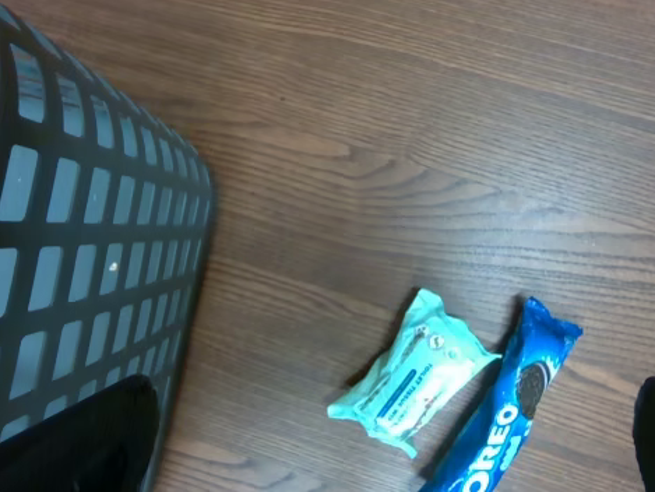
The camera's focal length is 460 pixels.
Euclidean distance to the teal packet near <436, 357> from fingertips	270 millimeters
